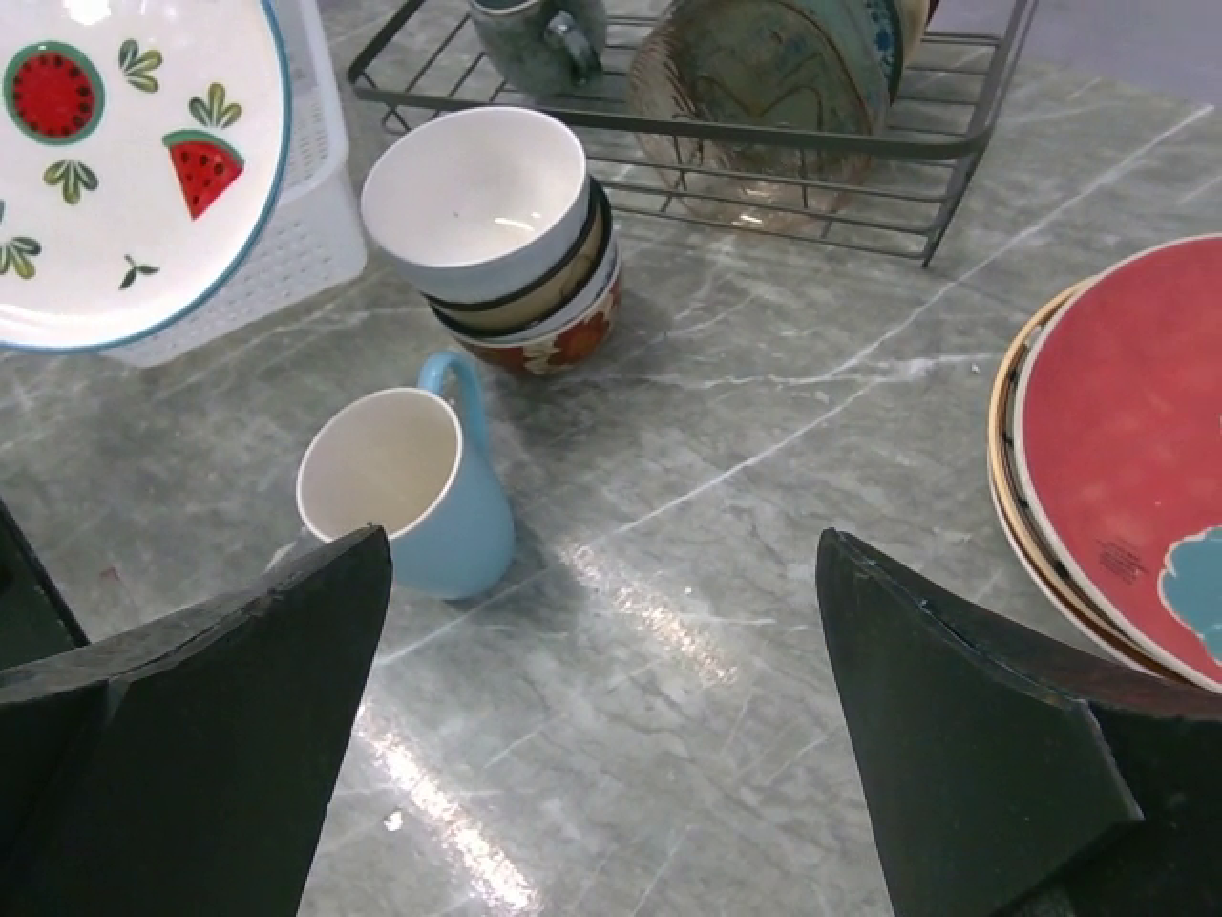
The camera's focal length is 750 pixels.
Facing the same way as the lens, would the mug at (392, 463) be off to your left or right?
left
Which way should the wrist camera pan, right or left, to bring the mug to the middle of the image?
left
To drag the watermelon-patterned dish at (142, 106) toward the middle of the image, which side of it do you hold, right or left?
right
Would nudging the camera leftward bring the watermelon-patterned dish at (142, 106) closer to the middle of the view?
yes
